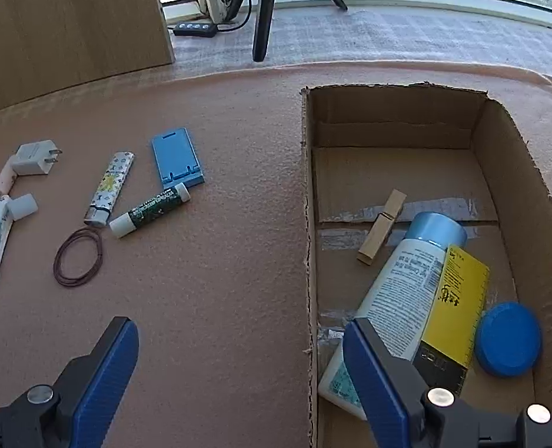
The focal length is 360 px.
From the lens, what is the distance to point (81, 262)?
0.27 m

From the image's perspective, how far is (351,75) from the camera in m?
0.37

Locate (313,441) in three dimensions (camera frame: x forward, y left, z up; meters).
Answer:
(0.138, -0.018, -0.094)

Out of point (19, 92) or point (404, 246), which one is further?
point (19, 92)

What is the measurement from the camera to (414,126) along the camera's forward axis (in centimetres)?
28.6

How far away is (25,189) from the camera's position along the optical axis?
32.7cm

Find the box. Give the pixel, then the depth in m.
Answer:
(538, 197), 0.208 m

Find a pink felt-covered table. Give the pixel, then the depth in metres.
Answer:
(238, 350), 0.226 metres

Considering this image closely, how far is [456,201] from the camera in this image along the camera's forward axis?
0.27 m

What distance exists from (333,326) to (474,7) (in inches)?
22.55

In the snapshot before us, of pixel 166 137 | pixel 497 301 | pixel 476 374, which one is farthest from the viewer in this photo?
pixel 166 137

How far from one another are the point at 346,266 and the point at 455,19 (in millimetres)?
475

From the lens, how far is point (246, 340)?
9.05 inches

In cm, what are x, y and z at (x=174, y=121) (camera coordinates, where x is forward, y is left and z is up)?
(35.4, 10.3, 10.6)

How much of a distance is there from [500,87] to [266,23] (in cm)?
29.1

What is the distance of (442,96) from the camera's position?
262 millimetres

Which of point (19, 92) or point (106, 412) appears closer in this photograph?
point (106, 412)

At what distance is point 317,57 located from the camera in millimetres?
403

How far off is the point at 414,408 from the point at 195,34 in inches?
20.42
